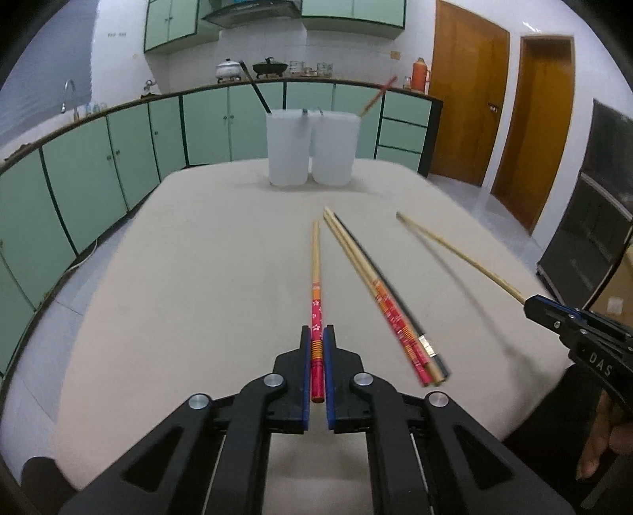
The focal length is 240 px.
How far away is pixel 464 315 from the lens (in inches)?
7.86

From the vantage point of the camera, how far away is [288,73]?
152.3 cm

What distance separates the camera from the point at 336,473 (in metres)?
0.105

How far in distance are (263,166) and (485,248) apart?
0.428 metres

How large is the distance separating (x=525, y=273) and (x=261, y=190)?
430 mm

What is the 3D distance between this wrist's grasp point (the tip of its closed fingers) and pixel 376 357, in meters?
0.065

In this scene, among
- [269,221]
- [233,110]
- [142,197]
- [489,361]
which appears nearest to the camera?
[489,361]

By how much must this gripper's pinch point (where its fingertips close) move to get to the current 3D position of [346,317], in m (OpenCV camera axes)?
(0.025, 0.004, 0.063)

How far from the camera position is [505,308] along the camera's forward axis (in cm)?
20.8

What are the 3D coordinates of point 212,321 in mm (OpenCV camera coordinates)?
(-83, 42, 180)

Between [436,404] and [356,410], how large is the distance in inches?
1.01

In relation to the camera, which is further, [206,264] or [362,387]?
[206,264]

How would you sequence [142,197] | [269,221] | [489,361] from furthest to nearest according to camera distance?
[142,197] → [269,221] → [489,361]

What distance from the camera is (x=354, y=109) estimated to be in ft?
4.933

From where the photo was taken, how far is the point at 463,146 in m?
1.965

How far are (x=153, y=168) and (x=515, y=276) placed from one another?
2.064 metres

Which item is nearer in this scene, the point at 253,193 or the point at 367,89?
the point at 253,193

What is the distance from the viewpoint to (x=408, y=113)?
1455 mm

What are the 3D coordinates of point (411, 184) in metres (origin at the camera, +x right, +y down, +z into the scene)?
(0.193, -0.174, 0.446)

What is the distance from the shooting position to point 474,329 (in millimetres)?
188

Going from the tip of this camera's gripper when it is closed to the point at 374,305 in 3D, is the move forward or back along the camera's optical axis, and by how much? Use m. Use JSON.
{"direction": "forward", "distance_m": 0.075}

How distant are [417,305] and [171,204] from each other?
0.369 metres

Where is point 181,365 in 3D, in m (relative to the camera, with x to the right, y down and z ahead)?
(-0.098, 0.070, 0.147)

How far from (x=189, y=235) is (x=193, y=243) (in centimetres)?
2.1

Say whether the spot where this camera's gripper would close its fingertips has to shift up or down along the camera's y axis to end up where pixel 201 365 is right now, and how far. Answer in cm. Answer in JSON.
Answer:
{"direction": "down", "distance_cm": 3.4}

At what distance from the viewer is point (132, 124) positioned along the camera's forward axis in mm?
1046

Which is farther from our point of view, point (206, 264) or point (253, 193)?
point (253, 193)
